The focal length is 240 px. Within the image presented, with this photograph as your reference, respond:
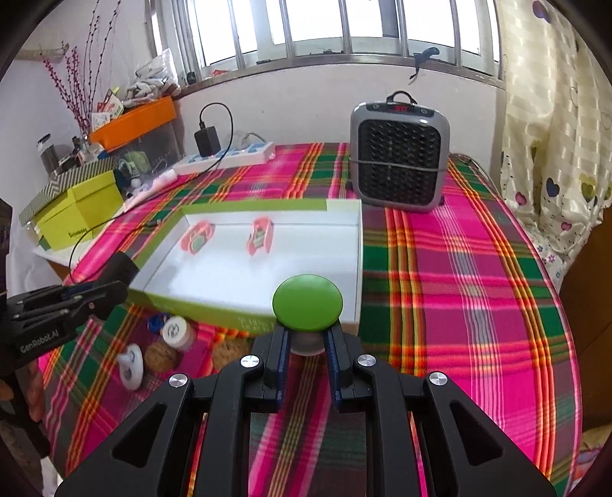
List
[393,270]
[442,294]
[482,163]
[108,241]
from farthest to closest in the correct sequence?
[482,163] > [108,241] > [393,270] > [442,294]

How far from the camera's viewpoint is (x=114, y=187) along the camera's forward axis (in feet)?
1.375

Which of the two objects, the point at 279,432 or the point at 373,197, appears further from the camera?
the point at 373,197

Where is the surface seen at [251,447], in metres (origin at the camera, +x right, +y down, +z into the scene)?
(-0.035, 0.128, 0.117)

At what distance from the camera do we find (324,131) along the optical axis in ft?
1.769

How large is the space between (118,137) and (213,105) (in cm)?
28.2

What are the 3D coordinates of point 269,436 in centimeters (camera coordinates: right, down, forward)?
(-2.3, 12.0, 12.3)

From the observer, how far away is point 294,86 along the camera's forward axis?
18.48 inches

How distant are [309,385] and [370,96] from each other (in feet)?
1.905

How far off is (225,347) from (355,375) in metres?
0.106

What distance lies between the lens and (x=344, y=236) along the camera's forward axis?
253 millimetres

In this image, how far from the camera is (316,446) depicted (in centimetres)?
11.5

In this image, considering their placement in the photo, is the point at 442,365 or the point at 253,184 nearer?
the point at 442,365

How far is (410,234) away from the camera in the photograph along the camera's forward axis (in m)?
0.242

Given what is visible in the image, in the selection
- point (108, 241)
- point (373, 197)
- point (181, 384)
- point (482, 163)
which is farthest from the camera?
point (482, 163)

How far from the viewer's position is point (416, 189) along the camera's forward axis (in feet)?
0.787

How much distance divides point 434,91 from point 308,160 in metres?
0.367

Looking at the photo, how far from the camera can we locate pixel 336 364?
0.255 ft

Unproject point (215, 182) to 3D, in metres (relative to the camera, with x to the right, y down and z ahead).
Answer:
(-0.169, -0.141, 0.412)

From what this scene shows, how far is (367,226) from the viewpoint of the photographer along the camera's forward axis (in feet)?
0.866

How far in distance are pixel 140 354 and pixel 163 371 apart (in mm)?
29

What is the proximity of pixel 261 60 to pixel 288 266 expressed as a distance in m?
0.574

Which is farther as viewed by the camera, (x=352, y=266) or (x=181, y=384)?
(x=352, y=266)
